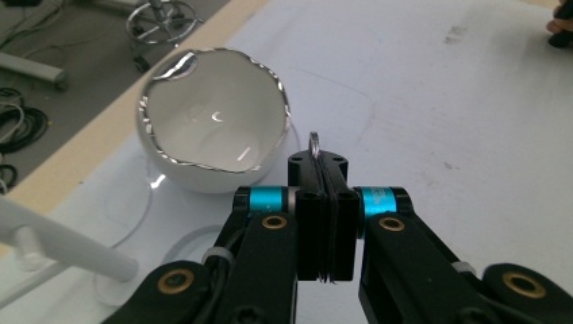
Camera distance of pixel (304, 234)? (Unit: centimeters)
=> 8.0 cm.
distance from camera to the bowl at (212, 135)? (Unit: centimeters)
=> 31.1 cm.
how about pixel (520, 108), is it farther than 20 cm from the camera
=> Yes.
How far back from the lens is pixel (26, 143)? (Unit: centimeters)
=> 118.3 cm.
